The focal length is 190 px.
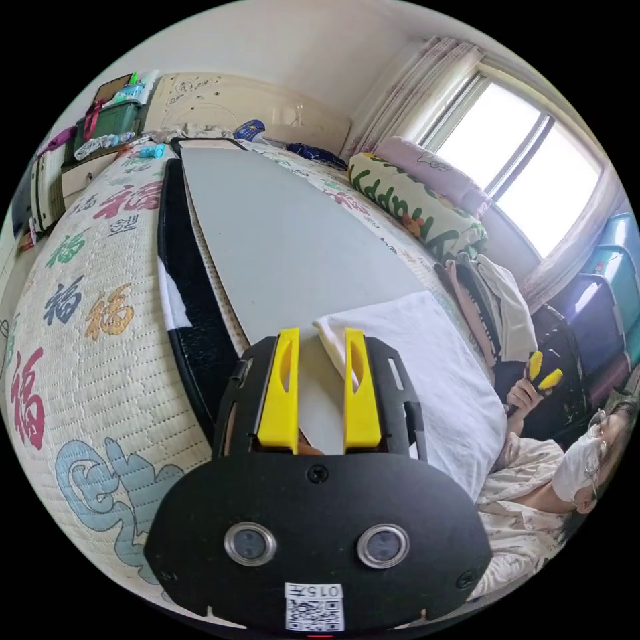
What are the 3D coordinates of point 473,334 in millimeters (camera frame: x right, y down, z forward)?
(1024, 87, 1002)

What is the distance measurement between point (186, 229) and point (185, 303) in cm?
30.0

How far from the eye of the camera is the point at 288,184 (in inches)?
41.89

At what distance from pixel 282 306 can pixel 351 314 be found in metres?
0.192

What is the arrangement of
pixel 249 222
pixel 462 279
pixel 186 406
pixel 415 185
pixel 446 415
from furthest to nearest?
pixel 415 185, pixel 462 279, pixel 249 222, pixel 446 415, pixel 186 406

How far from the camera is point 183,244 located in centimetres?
42.1

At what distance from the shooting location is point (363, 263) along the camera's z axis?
2.433 ft

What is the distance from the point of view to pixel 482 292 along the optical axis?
103.8 cm

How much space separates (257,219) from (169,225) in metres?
0.317

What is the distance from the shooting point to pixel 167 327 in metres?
0.295

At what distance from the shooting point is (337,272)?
618mm

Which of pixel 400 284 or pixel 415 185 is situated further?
pixel 415 185

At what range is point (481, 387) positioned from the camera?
0.574m

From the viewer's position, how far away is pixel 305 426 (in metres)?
0.301

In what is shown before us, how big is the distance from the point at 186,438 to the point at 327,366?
1.003 ft

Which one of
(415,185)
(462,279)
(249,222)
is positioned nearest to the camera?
(249,222)

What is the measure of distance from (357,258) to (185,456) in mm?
805

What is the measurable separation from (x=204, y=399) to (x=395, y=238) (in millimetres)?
1500

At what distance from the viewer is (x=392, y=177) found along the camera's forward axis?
176.5cm

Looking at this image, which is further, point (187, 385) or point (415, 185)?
point (415, 185)

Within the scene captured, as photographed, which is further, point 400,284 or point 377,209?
point 377,209

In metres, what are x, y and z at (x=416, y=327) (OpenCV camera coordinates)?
(0.333, 0.025, 0.598)

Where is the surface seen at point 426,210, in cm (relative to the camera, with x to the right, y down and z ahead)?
(111.5, -115.6, 159.7)
